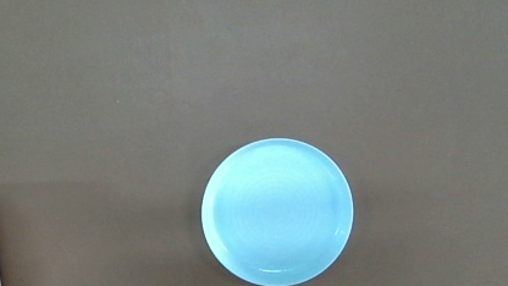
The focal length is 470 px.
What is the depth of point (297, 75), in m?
0.567
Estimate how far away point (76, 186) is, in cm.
58.6
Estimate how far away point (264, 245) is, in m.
0.594
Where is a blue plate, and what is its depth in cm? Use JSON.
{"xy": [276, 201], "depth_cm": 58.6}
